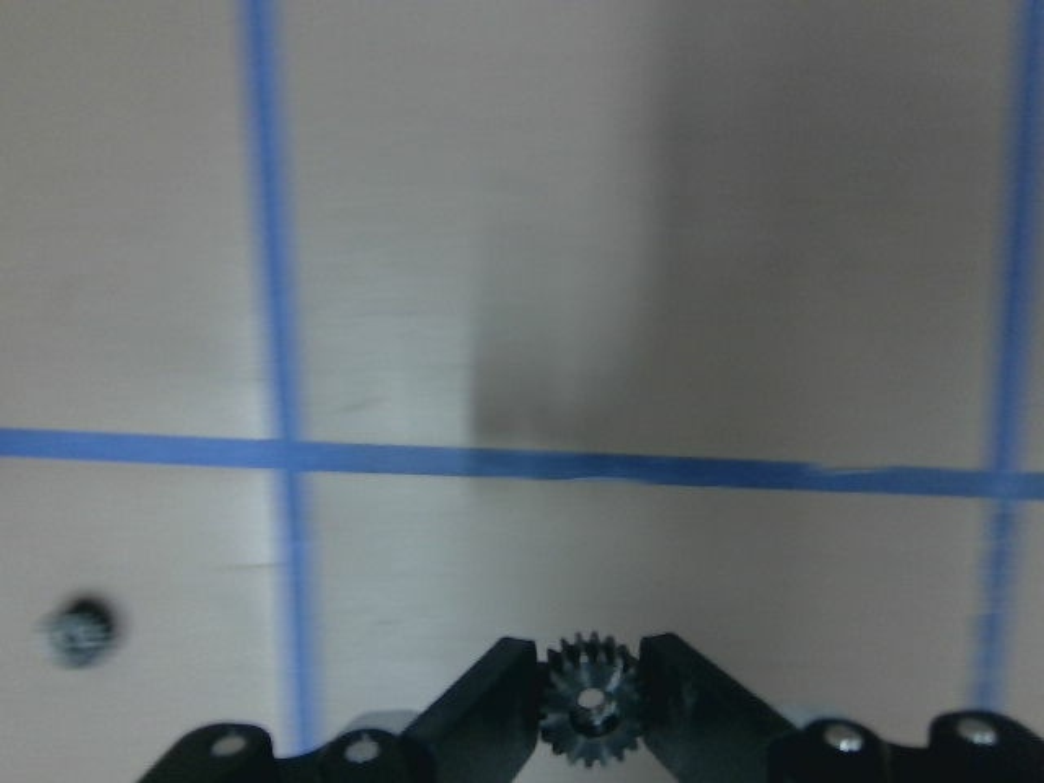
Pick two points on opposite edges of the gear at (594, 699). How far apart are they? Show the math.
Real size ≈ 1.7 cm
Edge pixels: (544, 699), (640, 699)
Apparent size = 640 − 544 = 96 px
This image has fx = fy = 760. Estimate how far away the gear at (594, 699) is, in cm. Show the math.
Distance from the camera = focal length × real size ÷ apparent size = 760 × 1.7 ÷ 96 = 13.5 cm
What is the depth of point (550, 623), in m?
0.264
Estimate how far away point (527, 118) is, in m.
0.239
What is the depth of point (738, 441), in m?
0.254
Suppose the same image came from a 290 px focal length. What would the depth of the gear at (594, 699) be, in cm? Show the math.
Distance from the camera = focal length × real size ÷ apparent size = 290 × 1.7 ÷ 96 = 5.1 cm
